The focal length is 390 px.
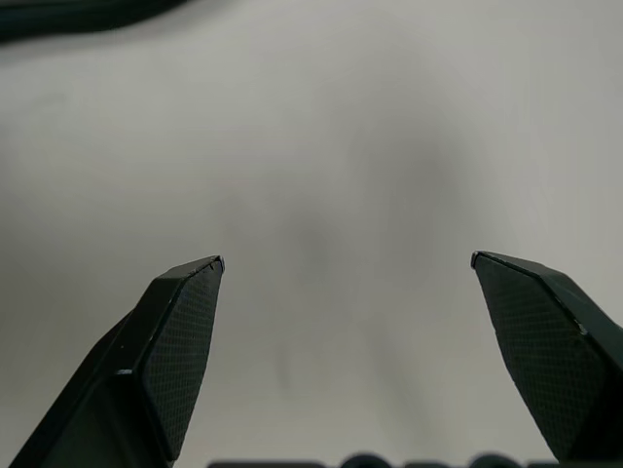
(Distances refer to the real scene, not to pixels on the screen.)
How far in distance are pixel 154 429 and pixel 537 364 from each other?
72mm

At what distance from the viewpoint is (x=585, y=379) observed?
62 millimetres

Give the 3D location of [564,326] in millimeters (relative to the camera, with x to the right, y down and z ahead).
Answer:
(45, 16, 67)

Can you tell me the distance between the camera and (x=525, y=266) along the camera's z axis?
3.26 inches

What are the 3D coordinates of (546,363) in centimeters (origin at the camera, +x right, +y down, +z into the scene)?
(4.5, 2.4, 7.2)

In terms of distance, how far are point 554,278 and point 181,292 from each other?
2.90 inches

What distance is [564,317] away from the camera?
0.07 meters

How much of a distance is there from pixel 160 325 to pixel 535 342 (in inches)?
2.81

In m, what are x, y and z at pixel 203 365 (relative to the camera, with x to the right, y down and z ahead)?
(-0.024, 0.030, 0.089)

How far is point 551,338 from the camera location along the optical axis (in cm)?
7.0

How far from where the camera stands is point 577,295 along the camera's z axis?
7.1 centimetres

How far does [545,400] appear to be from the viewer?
72 mm

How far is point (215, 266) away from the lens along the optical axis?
3.86 inches

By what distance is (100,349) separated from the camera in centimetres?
6.3

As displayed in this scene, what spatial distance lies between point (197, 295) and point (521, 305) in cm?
6.9

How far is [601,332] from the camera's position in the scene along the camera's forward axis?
0.06 meters

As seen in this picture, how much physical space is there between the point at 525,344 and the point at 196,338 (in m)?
0.07
